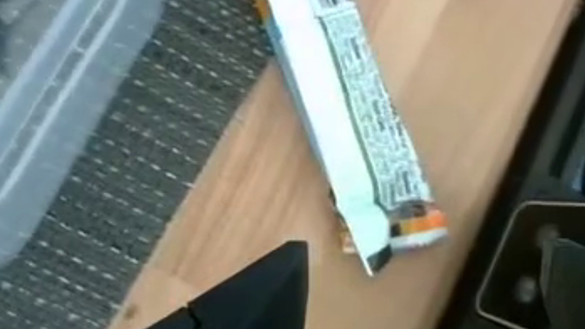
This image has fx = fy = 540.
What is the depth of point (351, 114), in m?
0.19
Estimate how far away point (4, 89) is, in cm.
16.7
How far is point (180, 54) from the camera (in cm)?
18.5
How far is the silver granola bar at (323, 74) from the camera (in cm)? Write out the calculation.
Actual size ≈ 3.1 cm
Endpoints: (290, 87), (374, 56)
Size in the image = √((374 - 290)² + (87 - 56)²) = 90 px
Distance from the camera = focal length · actual size / size in the image = 540 · 3.1 / 90 = 18.6 cm
